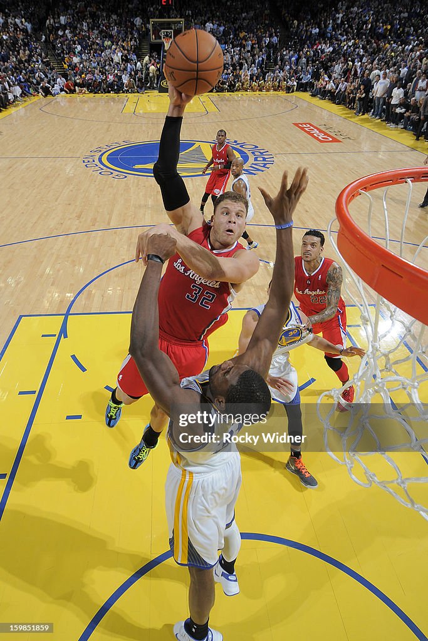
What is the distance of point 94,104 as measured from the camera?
730 inches

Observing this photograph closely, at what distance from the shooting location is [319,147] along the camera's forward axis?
12.4m

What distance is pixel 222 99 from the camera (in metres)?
20.2

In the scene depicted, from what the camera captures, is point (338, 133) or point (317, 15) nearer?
point (338, 133)

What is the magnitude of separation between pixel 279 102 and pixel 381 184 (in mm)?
18047

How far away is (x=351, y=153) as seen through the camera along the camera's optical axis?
1180 cm

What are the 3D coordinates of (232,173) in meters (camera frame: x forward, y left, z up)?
(6.27, -0.27, 2.10)

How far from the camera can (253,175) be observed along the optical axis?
9984 mm

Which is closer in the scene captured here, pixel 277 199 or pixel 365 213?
pixel 277 199

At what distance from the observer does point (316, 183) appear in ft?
31.7

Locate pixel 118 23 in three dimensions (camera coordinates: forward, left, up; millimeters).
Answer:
(26062, 5672, 17591)

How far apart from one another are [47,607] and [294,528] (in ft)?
5.36

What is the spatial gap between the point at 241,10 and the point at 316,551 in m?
32.5

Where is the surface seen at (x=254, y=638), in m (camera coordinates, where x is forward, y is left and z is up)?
(2.52, -0.23, -1.82)

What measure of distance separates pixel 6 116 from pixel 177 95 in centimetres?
1660

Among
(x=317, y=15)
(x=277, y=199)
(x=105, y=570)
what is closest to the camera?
(x=277, y=199)

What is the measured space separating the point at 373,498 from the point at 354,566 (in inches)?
22.9

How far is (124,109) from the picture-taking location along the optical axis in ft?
56.9

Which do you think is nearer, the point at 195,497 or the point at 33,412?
the point at 195,497

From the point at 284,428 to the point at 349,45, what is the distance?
77.3ft

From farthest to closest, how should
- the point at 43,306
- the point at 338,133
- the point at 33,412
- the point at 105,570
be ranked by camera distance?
1. the point at 338,133
2. the point at 43,306
3. the point at 33,412
4. the point at 105,570

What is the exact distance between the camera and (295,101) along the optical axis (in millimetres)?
19797

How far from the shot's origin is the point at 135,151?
466 inches
